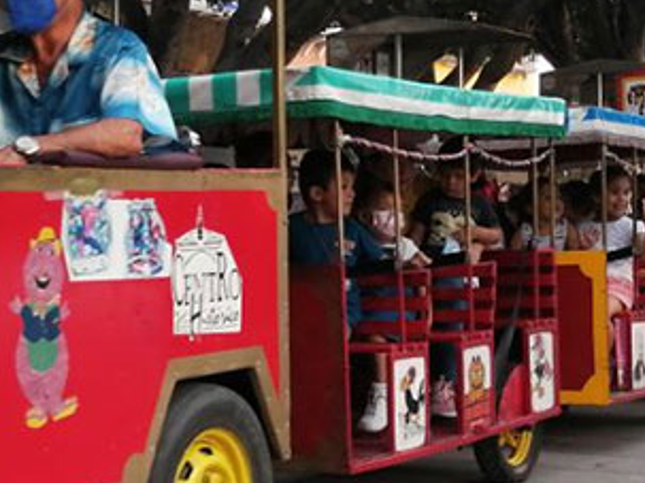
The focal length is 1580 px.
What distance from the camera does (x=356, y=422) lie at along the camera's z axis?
6.98m

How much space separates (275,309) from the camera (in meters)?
5.96

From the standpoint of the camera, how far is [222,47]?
545 inches

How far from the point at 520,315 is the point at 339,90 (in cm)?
233

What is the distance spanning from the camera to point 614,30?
23.1 meters

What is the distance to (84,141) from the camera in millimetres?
5009

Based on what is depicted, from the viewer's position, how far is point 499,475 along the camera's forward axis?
8132mm

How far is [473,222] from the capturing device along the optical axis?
26.9 ft

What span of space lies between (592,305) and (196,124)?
2.82 metres

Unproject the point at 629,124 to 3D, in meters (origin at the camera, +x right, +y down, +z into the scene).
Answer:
(1.77, -0.67, 9.16)

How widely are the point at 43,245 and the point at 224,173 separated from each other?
3.45 feet

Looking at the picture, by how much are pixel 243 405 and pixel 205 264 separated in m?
0.57

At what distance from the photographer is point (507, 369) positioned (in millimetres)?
7998

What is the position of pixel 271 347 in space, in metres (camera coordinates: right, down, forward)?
(-0.19, 0.40, 5.92)

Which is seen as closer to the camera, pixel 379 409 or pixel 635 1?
pixel 379 409

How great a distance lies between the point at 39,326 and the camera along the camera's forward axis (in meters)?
4.75

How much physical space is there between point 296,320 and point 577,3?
56.4 feet

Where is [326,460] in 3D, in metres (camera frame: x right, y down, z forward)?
(0.02, 0.94, 6.73)

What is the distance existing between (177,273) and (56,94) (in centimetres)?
74

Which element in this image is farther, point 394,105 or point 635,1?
point 635,1
